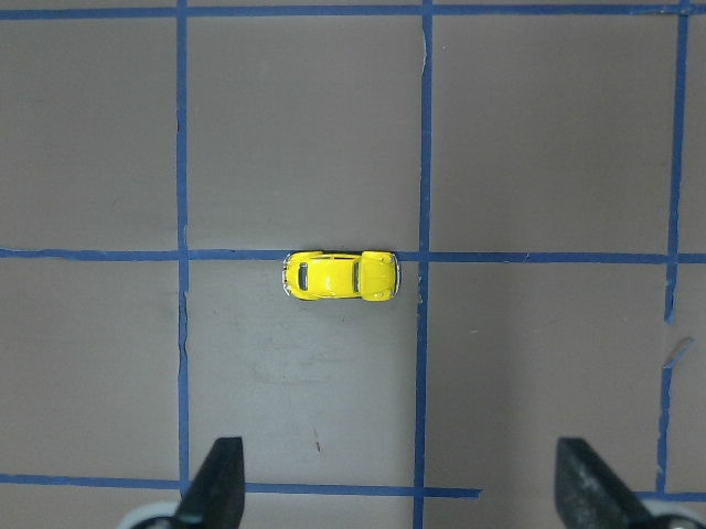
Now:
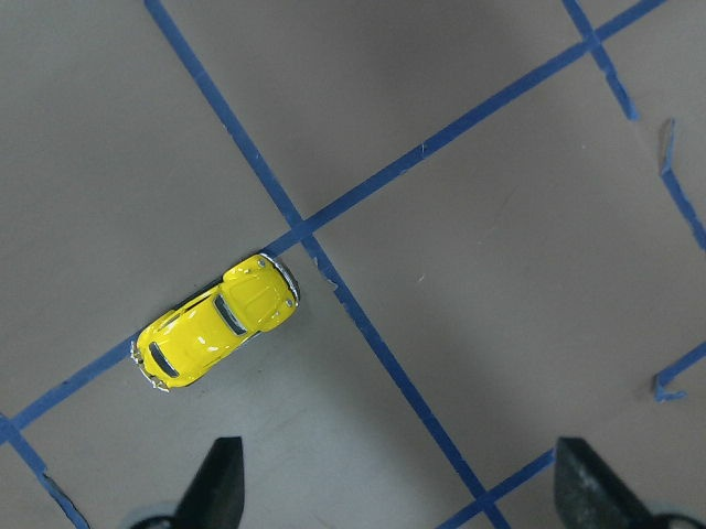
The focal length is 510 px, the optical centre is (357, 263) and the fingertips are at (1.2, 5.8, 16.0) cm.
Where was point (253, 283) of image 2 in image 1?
[378, 268]
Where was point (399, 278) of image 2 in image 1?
[460, 322]
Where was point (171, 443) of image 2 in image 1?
[265, 326]
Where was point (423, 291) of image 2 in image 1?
[470, 339]
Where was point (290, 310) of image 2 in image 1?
[387, 297]
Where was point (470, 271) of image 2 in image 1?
[505, 347]
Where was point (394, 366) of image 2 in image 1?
[422, 371]
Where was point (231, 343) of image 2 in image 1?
[344, 293]
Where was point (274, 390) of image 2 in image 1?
[343, 337]
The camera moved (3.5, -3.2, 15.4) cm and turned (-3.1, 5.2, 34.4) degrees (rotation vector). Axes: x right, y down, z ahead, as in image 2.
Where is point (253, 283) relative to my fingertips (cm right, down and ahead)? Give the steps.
Same point in image 1: (378, 268)
Lens distortion: small
Without the rotation = (378, 268) rotated by (3.1, -5.2, -34.4) degrees = (325, 243)
Parallax in x = 325 - 253 = 72 px
Pixels from centre = 325 - 357 = -32 px
Depth = (focal length * move right - pixels from centre * move ahead) / parallax = (510 * 3.5 - (-32) * 15.4) / 72 = (1785 - (-492.8)) / 72 = 2277.8 / 72 = 31.6 cm
Right of the camera = (x - centre x) * depth / focal length = (253 - 357) * 31.6 / 510 = -6.4 cm
Down from the camera = (y - centre y) * depth / focal length = (283 - 263) * 31.6 / 510 = 1.2 cm
From the fingertips = (right, down, depth) - fingertips = (-6.4, 1.2, 31.6) - (1.2, 5.8, 16.0) = (-7.6, -4.6, 15.6) cm
Between the fingers? no
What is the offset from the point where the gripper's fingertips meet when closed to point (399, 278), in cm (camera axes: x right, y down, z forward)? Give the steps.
Same point in image 1: (460, 322)
Lens distortion: small
Without the rotation = (460, 322) rotated by (3.1, -5.2, -34.4) degrees = (422, 241)
Parallax in y = 241 - 278 = -37 px
Pixels from centre = 241 - 263 = -22 px
Depth = (focal length * move down - pixels from centre * move ahead) / parallax = (510 * (-3.2) - (-22) * 15.4) / (-37) = (-1632 - (-338.8)) / (-37) = -1293.2 / (-37) = 35.0 cm
Right of the camera = (x - centre x) * depth / focal length = (399 - 357) * 35.0 / 510 = 2.9 cm
Down from the camera = (y - centre y) * depth / focal length = (278 - 263) * 35.0 / 510 = 1.0 cm
From the fingertips = (right, down, depth) - fingertips = (2.9, 1.0, 35.0) - (1.2, 5.8, 16.0) = (1.7, -4.8, 19.0) cm
Between the fingers? no
